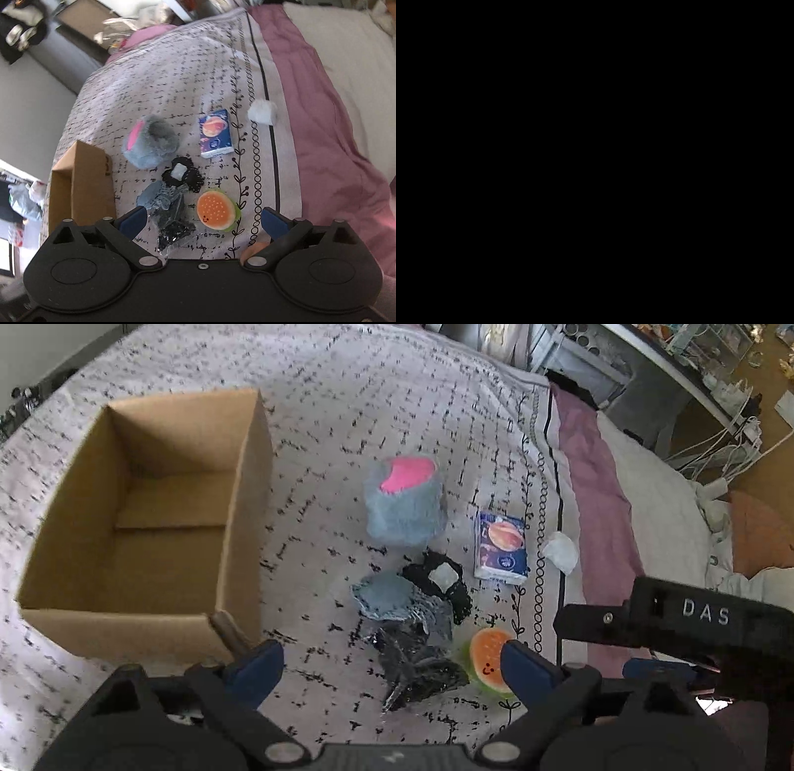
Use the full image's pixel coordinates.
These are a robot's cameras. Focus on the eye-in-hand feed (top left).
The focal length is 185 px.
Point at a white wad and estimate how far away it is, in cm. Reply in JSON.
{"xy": [261, 113], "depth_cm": 26.5}
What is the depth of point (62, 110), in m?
1.304
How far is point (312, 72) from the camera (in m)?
0.251
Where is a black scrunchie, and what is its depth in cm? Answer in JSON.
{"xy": [182, 176], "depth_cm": 28.0}
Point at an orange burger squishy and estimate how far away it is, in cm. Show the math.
Location: (216, 211)
Opposite edges: (206, 226), (227, 196)
Apparent size = sqrt((227 - 206)^2 + (226 - 196)^2) = 37 px
True size ≈ 4.8 cm
Depth = focal length * true size / apparent size = 185 * 4.8 / 37 = 24.0 cm
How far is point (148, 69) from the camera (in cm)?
47.6
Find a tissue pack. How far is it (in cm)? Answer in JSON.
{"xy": [216, 134], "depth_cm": 28.0}
